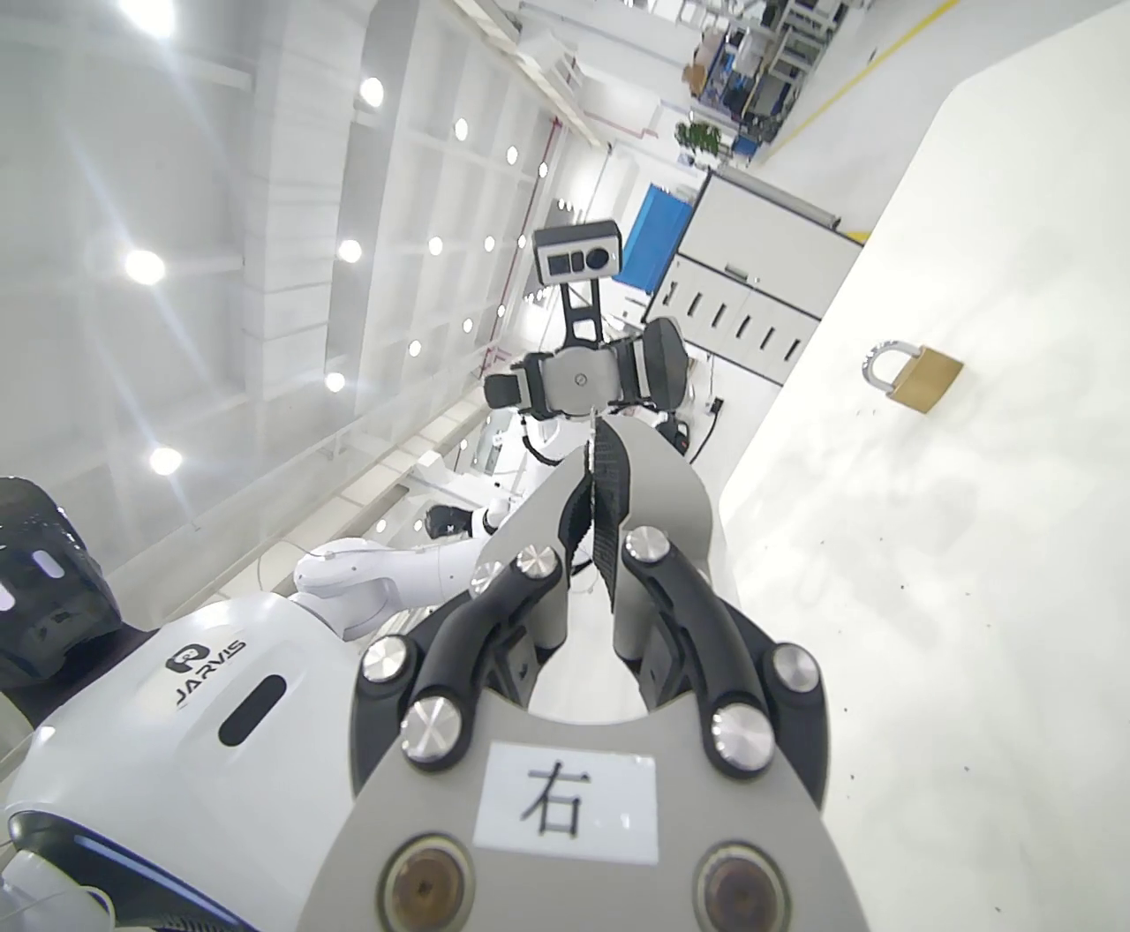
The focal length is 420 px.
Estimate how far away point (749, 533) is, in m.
0.52
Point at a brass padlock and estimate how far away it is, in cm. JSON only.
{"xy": [928, 373], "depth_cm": 29.8}
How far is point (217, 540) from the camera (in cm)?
360.1
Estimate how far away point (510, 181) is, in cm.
542.1
